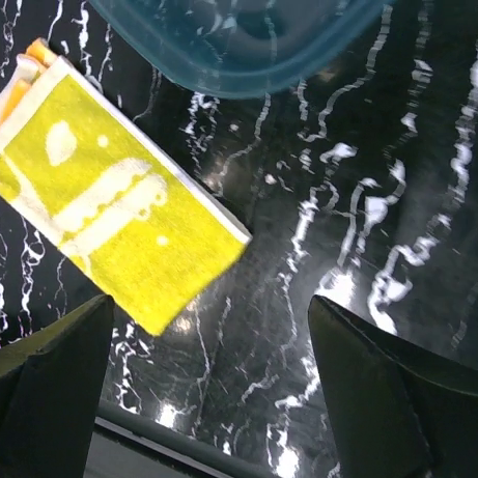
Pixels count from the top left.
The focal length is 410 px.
the bright yellow towel measured length (metres): 0.225
the bright yellow towel depth (from camera) (metres): 0.349
